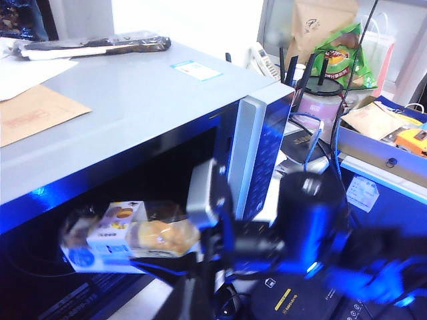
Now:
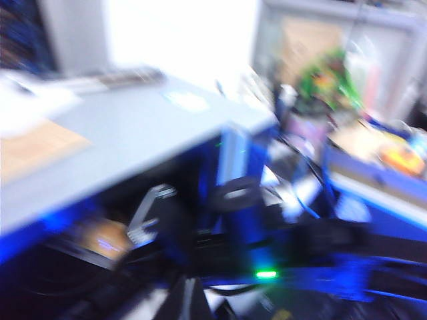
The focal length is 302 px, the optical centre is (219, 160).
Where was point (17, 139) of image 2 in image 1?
[10, 104]
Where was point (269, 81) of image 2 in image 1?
[279, 59]
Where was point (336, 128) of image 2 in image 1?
[349, 109]
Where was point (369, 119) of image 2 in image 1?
[384, 102]
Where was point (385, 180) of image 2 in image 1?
[401, 165]
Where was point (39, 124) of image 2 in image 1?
[34, 89]
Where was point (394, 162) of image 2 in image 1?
[410, 145]
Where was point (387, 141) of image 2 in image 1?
[403, 125]
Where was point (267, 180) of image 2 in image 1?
[279, 160]
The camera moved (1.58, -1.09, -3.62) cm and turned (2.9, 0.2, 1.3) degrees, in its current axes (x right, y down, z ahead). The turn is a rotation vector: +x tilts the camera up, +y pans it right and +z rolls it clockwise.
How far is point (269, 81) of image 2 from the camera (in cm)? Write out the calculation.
Same point in image 1: (279, 59)
Lens distortion: small
With the camera's turn undone = (279, 59) rotated by (-2.9, -0.2, -1.3) degrees = (275, 74)
Parallax in y = 74 − 81 = -7 px, too small to triangulate
Depth by eye ≈ 128.2 cm
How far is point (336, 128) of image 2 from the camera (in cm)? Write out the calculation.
Same point in image 1: (349, 109)
Lens distortion: small
With the camera's turn undone = (349, 109) rotated by (-2.9, -0.2, -1.3) degrees = (346, 122)
Parallax in x = 346 − 336 = 10 px
Pixels from centre = 346 − 219 = 127 px
Depth = (focal length × move right − pixels from centre × move ahead) / parallax = (302 × 1.58 − 127 × (-3.62)) / 10 = (477.16 − (-459.74)) / 10 = 936.9 / 10 = 93.7 cm
